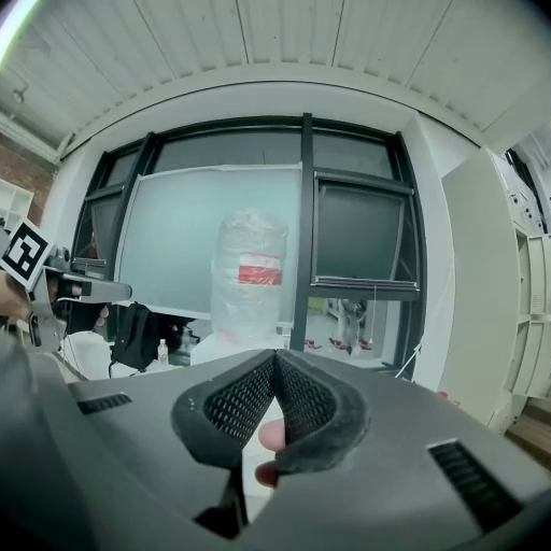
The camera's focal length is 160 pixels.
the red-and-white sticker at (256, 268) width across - 0.10 metres
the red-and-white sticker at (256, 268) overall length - 0.15 metres
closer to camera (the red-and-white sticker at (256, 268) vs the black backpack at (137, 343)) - The red-and-white sticker
